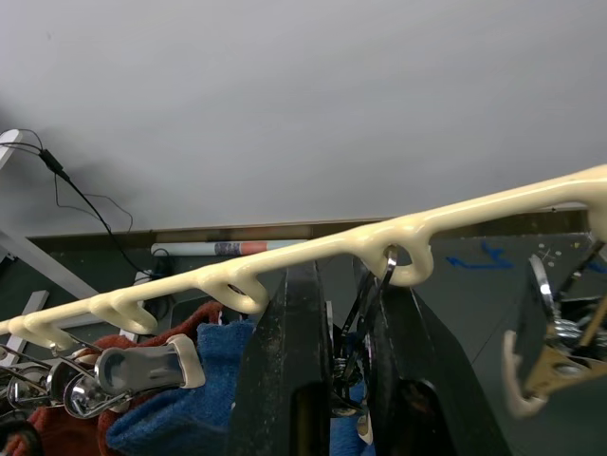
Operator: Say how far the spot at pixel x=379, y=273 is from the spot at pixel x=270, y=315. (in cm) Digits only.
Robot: 2.3
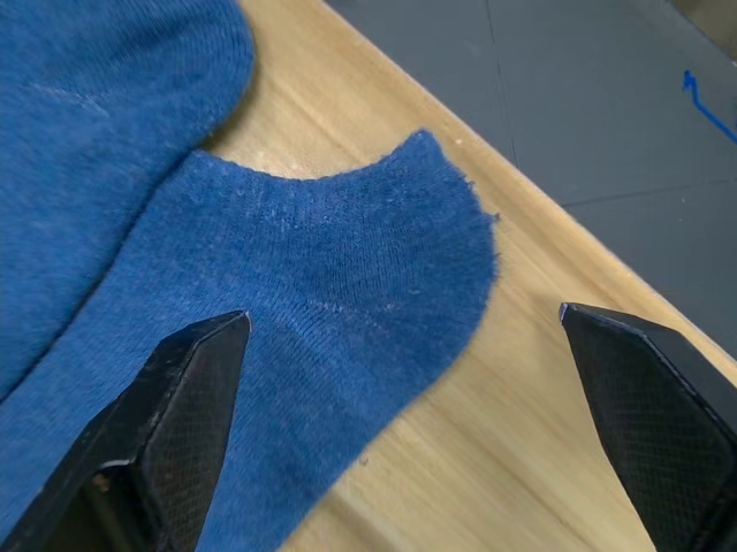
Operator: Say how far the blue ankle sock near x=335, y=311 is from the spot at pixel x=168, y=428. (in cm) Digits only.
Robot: 6.2
